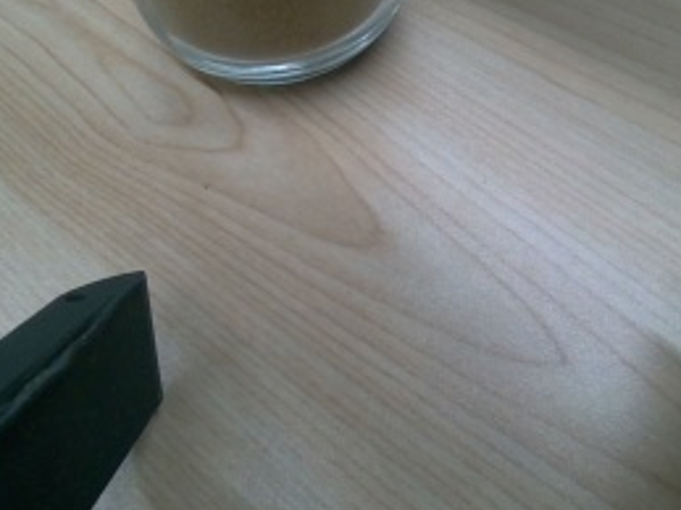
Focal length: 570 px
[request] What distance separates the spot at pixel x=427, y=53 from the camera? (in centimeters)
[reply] 16.0 cm
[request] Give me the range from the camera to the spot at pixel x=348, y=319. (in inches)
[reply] 4.9 in
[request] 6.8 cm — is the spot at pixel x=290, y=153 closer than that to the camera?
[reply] no
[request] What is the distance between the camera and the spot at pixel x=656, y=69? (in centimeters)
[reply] 15.5 cm
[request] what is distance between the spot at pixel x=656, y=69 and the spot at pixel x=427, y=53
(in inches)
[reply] 2.5 in
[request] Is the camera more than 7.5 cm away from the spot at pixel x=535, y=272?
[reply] yes
